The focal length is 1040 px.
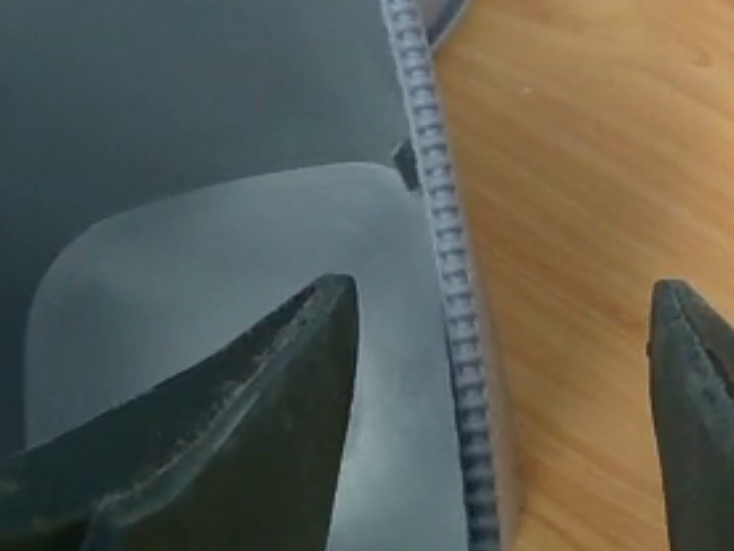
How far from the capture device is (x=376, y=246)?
17.70 inches

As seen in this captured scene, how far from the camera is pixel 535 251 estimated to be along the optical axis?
43.4 centimetres

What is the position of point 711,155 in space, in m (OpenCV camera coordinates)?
(0.146, -0.050, 0.422)

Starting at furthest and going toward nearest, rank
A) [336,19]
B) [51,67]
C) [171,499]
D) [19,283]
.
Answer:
1. [19,283]
2. [51,67]
3. [336,19]
4. [171,499]

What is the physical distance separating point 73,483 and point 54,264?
412 mm

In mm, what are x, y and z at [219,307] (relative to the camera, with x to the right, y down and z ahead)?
(-61, 13, 462)

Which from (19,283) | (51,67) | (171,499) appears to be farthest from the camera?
(19,283)

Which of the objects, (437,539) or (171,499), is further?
(437,539)

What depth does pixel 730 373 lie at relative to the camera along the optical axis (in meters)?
0.101

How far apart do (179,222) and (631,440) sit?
216 millimetres

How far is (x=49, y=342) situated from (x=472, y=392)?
375mm

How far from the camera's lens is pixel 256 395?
0.339ft

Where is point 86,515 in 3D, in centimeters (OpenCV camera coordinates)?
(-1.8, 1.5, 7.2)

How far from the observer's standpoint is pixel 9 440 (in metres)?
0.452

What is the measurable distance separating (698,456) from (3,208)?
14.19 inches

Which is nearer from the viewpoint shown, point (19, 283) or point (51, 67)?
point (51, 67)

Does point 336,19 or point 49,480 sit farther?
point 336,19

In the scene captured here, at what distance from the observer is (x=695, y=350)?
110 mm

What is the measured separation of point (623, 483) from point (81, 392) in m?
0.230

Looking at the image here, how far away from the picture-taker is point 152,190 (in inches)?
18.23

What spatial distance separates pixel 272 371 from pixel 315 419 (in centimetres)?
1.7

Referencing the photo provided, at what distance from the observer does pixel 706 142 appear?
0.424 m

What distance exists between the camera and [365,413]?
439 mm
